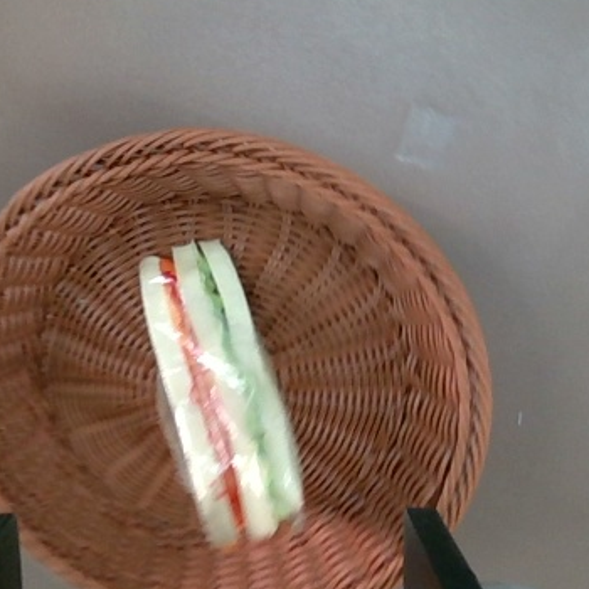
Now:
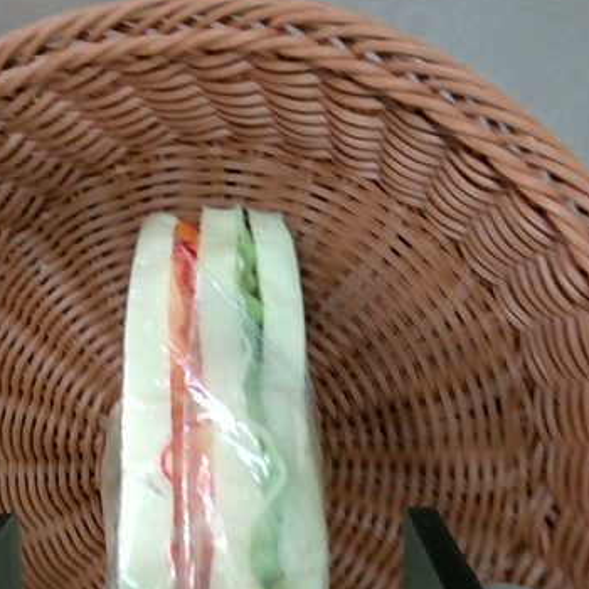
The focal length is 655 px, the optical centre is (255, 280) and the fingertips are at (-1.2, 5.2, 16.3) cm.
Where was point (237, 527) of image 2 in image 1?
[238, 416]
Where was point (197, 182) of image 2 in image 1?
[162, 228]
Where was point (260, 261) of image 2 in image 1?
[213, 272]
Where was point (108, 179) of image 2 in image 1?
[106, 238]
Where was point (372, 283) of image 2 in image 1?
[282, 263]
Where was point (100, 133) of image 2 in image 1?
[96, 215]
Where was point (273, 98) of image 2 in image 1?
[195, 177]
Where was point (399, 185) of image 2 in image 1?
[283, 202]
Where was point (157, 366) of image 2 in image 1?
[173, 347]
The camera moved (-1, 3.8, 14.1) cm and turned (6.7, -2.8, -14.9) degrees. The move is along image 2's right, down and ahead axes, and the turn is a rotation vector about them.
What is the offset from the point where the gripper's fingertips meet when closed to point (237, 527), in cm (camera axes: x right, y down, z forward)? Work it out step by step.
Same point in image 1: (238, 416)
Lens distortion: small
With the camera's turn undone = (238, 416) rotated by (-6.7, 2.8, 14.9) degrees = (224, 492)
Disparity in y = 492 - 527 = -35 px
Pixels from centre = 492 - 280 = 212 px
Depth = (focal length * move down - pixels from centre * move ahead) / disparity = (655 * 3.8 - 212 * 14.1) / (-35) = (2489 - 2989.2) / (-35) = -500.2 / (-35) = 14.3 cm
Right of the camera = (x - centre x) * depth / focal length = (237 - 255) * 14.3 / 655 = -0.4 cm
Down from the camera = (y - centre y) * depth / focal length = (527 - 280) * 14.3 / 655 = 5.4 cm
Offset = (right, down, depth) - fingertips = (-0.4, 5.4, 14.3) - (-1.2, 5.2, 16.3) = (0.8, 0.2, -2.0) cm
Is that point where the fingertips would close? yes
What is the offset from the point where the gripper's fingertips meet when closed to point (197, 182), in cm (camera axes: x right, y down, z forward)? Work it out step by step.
Same point in image 1: (162, 228)
Lens distortion: small
With the camera's turn undone = (162, 228) rotated by (-6.7, 2.8, 14.9) degrees = (201, 286)
Disparity in y = 286 - 182 = 104 px
Pixels from centre = 286 - 280 = 6 px
Depth = (focal length * move down - pixels from centre * move ahead) / disparity = (655 * 3.8 - 6 * 14.1) / 104 = (2489 - 84.6) / 104 = 2404.4 / 104 = 23.1 cm
Right of the camera = (x - centre x) * depth / focal length = (197 - 255) * 23.1 / 655 = -2.0 cm
Down from the camera = (y - centre y) * depth / focal length = (182 - 280) * 23.1 / 655 = -3.5 cm
Offset = (right, down, depth) - fingertips = (-2.0, -3.5, 23.1) - (-1.2, 5.2, 16.3) = (-0.8, -8.7, 6.8) cm
Is that point where the fingertips would close? no
